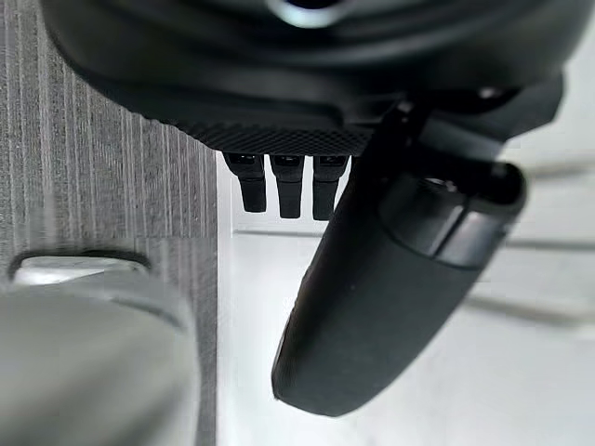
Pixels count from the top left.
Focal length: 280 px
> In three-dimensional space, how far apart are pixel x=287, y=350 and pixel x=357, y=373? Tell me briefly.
Measured in 3D, the distance from pixel x=287, y=350 to pixel x=357, y=373 is 1.7cm.
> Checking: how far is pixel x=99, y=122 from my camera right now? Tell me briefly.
The z-distance from the camera to pixel x=99, y=122 is 50.1cm.
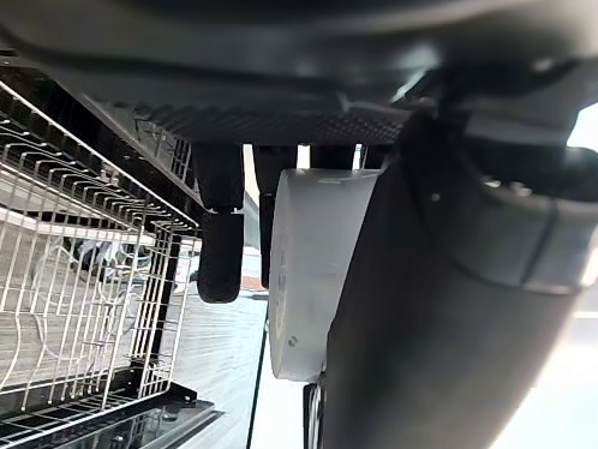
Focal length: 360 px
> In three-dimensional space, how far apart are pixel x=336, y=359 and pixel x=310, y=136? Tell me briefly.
Measured in 3D, the distance from pixel x=336, y=359 to pixel x=310, y=136 is 5.2cm.
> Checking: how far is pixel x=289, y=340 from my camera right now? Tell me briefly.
The z-distance from the camera to pixel x=289, y=340 is 9.8cm.
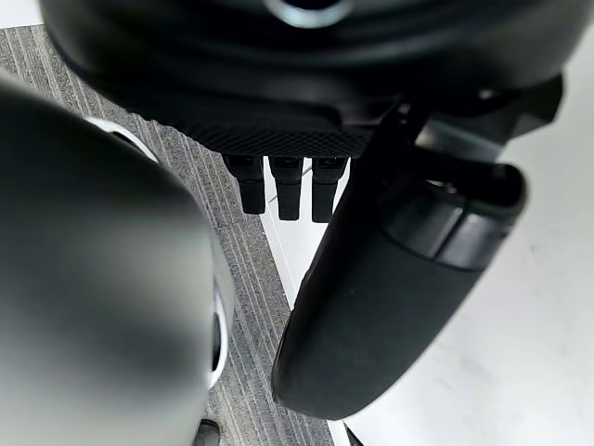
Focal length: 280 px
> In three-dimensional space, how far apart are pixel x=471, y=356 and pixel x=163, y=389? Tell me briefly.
Measured in 3D, the distance from pixel x=471, y=356 to pixel x=163, y=389 is 20.9cm.
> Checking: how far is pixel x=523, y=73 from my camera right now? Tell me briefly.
The z-distance from the camera to pixel x=523, y=73 is 4.2cm.
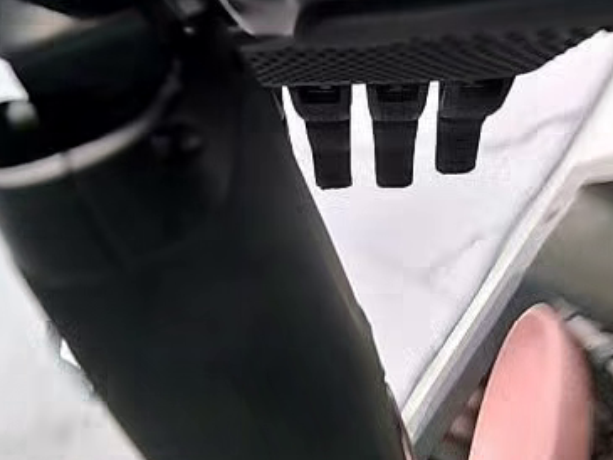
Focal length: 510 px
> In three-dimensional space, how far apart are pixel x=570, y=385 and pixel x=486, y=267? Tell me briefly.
Measured in 3D, the distance from pixel x=570, y=385 to pixel x=486, y=267 is 31.6cm.
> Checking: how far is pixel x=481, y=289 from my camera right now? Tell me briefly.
The z-distance from the camera to pixel x=481, y=289 is 53.9cm.
